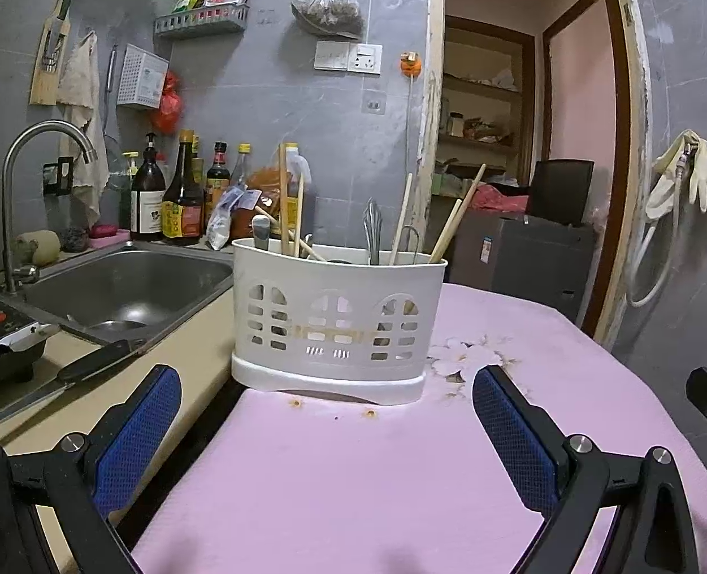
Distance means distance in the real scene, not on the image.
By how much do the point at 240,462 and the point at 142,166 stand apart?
746mm

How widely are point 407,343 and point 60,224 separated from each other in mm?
740

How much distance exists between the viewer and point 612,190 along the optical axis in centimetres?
90.4

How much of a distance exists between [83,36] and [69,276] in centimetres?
53.2

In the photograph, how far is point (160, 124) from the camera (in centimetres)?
75.2

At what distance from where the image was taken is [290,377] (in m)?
0.29

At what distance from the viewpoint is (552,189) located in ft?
4.67

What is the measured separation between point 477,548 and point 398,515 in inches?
2.26

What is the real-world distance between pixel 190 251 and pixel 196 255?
0.058 ft

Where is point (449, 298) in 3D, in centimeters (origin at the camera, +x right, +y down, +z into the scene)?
(16.7, 2.0, 59.1)

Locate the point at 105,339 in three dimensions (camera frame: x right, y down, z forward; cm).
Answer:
(-25.6, 5.9, 29.2)

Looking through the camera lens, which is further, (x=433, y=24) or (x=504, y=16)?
(x=504, y=16)

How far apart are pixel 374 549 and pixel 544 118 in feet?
7.34

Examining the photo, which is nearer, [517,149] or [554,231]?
[554,231]

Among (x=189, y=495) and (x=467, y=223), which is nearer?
(x=189, y=495)

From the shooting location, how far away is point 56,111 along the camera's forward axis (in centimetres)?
43.8

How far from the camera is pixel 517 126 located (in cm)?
188.0

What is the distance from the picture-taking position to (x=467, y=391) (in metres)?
0.32

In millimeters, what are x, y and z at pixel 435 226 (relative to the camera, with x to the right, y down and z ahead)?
(521, -374, 2131)

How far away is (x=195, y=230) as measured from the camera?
2.385ft

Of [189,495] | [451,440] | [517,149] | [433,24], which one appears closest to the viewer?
[189,495]

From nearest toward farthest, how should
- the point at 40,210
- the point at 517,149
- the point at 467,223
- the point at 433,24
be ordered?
the point at 40,210, the point at 433,24, the point at 467,223, the point at 517,149

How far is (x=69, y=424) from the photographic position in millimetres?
180
